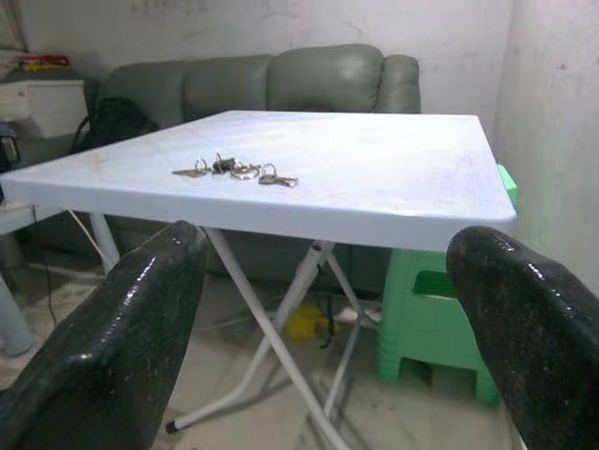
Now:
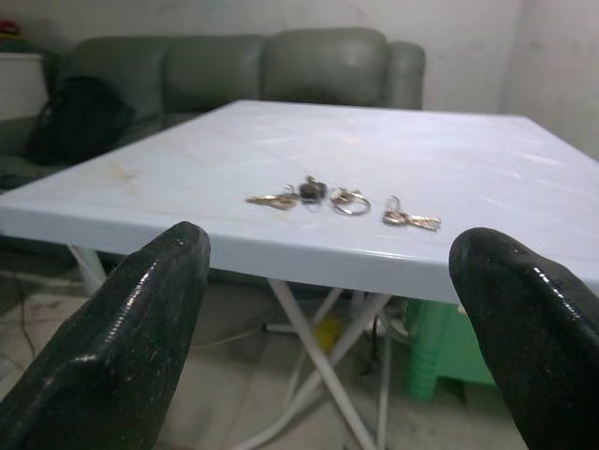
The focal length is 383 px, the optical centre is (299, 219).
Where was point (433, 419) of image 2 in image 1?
[395, 397]
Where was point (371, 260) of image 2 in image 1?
[235, 205]
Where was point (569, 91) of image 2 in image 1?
[534, 92]
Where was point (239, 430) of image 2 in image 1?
[217, 397]
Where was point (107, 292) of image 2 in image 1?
on the gripper
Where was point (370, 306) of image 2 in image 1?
[304, 274]
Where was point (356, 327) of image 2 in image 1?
[296, 294]
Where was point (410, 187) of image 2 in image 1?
[305, 162]
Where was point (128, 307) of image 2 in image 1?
on the gripper
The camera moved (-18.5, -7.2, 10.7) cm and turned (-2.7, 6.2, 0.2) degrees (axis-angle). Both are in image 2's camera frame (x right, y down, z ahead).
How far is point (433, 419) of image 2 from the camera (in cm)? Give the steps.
In image 1: (395, 397)
Lens distortion: small
Corrected for the turn = (395, 397) rotated by (2.7, -6.2, -0.2) degrees = (351, 372)
Shift in x = 351 - 433 = -82 px
Pixels from centre = 351 - 299 = 52 px
Depth = (focal length * move right - pixels from centre * move ahead) / shift = (383 * (-18.5) - 52 * 10.7) / (-82) = (-7085.5 - 556.4) / (-82) = -7641.9 / (-82) = 93.2 cm
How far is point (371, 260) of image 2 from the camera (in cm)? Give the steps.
In image 1: (235, 205)
Lens distortion: small
Corrected for the turn = (235, 205) rotated by (2.7, -6.2, -0.2) degrees = (191, 187)
Shift in x = 191 - 371 = -180 px
Pixels from centre = 191 - 299 = -108 px
Depth = (focal length * move right - pixels from centre * move ahead) / shift = (383 * (-18.5) - (-108) * 10.7) / (-180) = (-7085.5 - (-1155.6)) / (-180) = -5929.9 / (-180) = 32.9 cm
